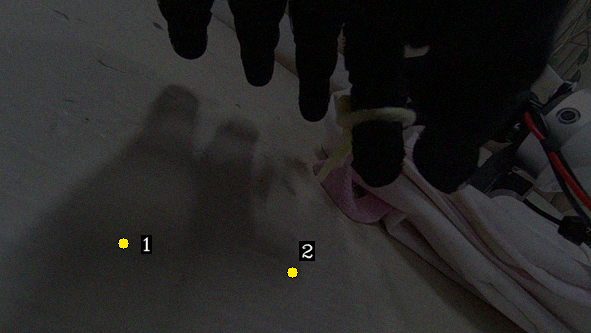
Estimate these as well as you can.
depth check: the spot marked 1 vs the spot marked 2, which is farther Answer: The spot marked 2
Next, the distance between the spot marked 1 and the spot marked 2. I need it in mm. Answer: 57 mm
